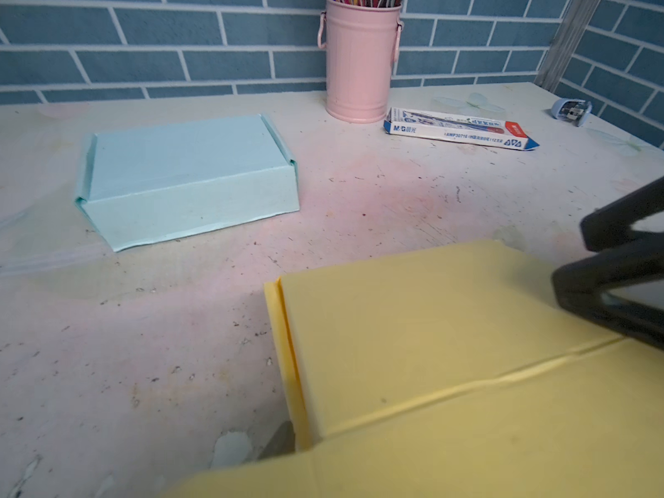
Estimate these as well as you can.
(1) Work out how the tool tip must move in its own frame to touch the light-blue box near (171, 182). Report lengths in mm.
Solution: 137 mm to the left, then 49 mm up, then 159 mm forward.
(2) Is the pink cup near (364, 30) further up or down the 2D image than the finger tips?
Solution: Up.
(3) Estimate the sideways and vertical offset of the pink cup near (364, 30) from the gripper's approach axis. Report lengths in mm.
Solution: 16 mm to the right, then 177 mm up.
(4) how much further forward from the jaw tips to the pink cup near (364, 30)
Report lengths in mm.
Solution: 348 mm.
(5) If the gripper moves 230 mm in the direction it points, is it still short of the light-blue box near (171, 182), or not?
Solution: No.
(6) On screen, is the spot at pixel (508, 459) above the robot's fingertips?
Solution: No.
